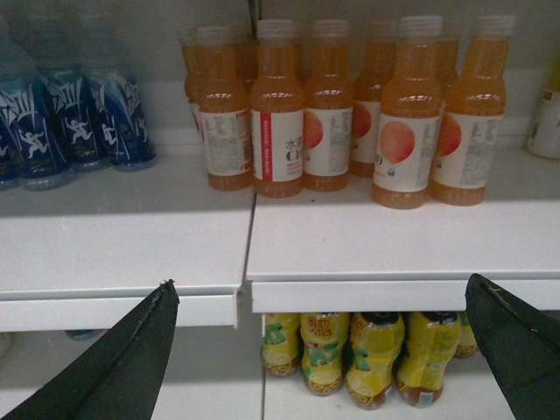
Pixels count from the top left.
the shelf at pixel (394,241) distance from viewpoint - 35.1 cm.
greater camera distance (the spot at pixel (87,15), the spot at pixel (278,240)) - The spot at pixel (87,15).
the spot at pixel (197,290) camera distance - 30.2 cm.
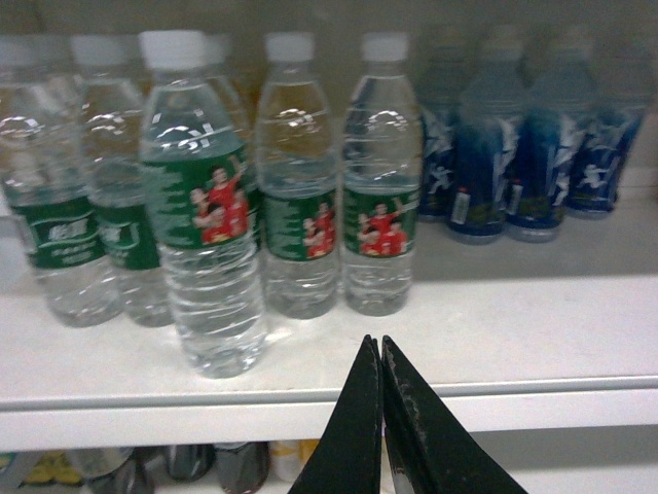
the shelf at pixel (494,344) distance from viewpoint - 33.9 cm.
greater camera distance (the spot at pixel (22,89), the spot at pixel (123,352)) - The spot at pixel (123,352).
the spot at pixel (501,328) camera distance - 35.6 cm.
